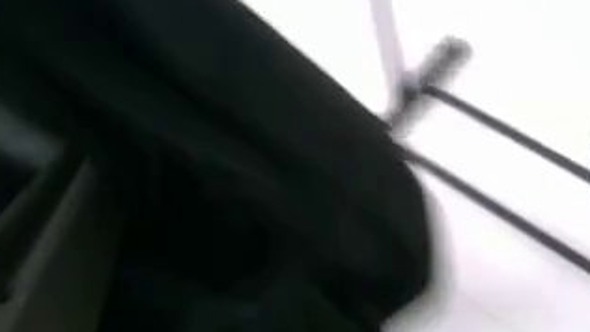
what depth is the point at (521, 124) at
~112.5 centimetres.
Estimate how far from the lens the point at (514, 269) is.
~101.0 centimetres.
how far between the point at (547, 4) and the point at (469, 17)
~16.3 centimetres.
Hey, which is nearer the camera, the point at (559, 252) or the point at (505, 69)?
The point at (559, 252).
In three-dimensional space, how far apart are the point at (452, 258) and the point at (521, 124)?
~29.7 centimetres.
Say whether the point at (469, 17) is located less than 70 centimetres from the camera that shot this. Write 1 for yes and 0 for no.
0
